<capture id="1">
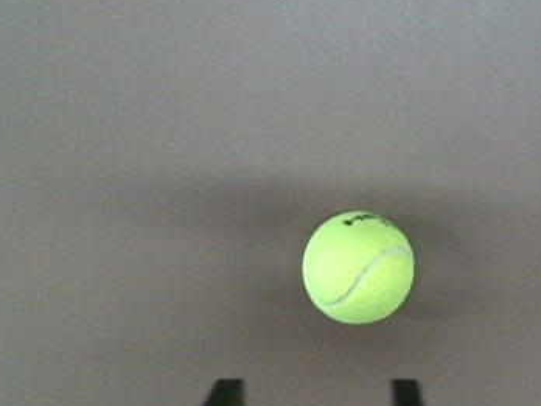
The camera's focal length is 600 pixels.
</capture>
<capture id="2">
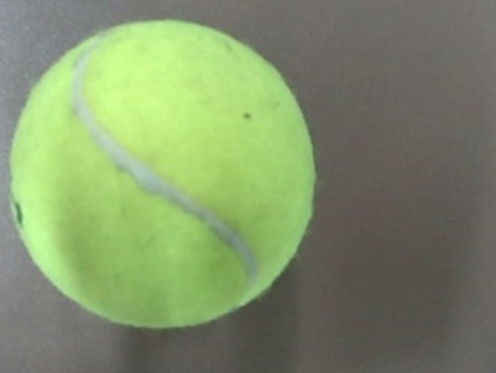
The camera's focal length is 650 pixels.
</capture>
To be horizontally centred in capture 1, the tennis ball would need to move left.
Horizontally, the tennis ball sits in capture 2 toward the left.
